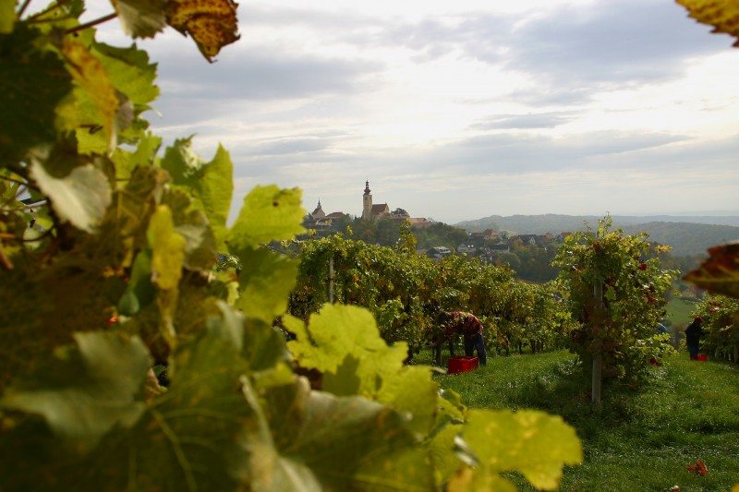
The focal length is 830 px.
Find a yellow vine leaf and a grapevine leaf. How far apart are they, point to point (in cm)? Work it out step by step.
Yellow vine leaf: at (92, 82), depth ≈ 70.3 cm
Grapevine leaf: at (332, 444), depth ≈ 69.9 cm
Difference in the image plane ≈ 36.6 cm
Depth difference = 70.3 - 69.9 = 0.4 cm
Straight-line distance = √(difference in the image plane² + depth difference²) = √(36.6² + 0.4²) = 36.6 cm
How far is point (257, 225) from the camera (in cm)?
70.8
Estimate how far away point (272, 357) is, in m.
0.699
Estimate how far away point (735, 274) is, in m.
0.703
